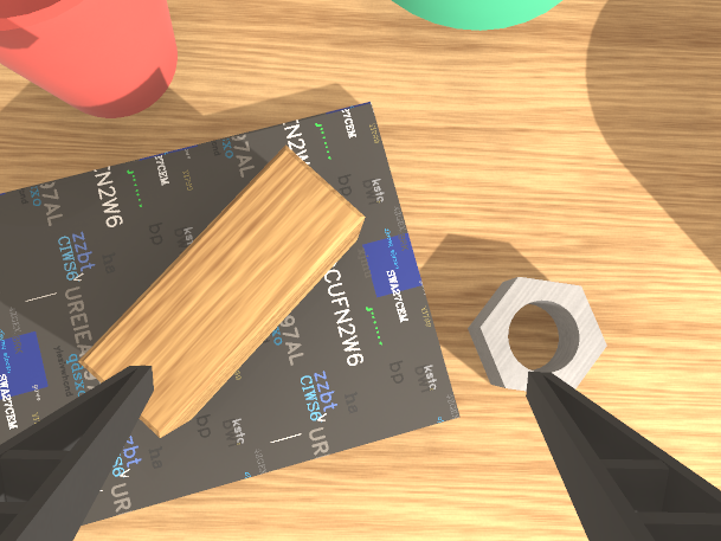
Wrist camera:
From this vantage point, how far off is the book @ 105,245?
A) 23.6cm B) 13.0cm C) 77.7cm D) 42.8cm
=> A) 23.6cm
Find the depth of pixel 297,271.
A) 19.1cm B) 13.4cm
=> A) 19.1cm
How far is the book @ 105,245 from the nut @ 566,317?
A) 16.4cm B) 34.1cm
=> A) 16.4cm
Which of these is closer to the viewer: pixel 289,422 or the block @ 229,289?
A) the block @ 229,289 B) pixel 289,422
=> A) the block @ 229,289
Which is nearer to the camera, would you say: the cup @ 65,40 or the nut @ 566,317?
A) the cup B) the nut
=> A) the cup
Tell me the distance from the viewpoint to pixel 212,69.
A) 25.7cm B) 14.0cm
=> A) 25.7cm
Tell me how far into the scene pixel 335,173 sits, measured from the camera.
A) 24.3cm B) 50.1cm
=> A) 24.3cm
